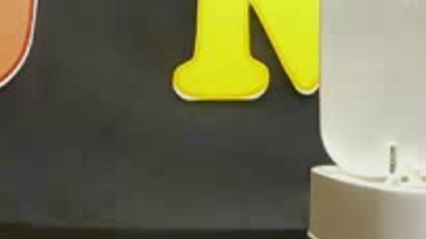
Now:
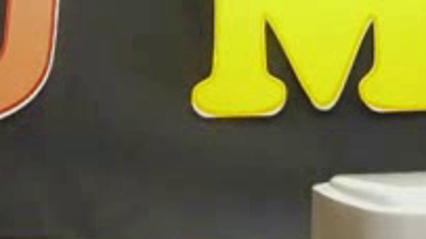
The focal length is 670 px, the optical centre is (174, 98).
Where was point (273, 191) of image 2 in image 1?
[256, 176]
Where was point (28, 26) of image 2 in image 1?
[7, 5]
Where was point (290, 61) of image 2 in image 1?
[273, 45]
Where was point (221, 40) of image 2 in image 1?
[204, 22]
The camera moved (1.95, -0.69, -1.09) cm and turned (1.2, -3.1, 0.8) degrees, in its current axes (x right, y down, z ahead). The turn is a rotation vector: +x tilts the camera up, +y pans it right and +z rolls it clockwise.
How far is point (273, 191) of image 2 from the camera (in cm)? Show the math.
Same point in image 1: (256, 176)
Lens distortion: too large to triangulate
Depth by eye ≈ 73.8 cm
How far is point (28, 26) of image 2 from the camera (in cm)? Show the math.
Same point in image 1: (7, 5)
Lens distortion: too large to triangulate
Depth by eye ≈ 79.4 cm
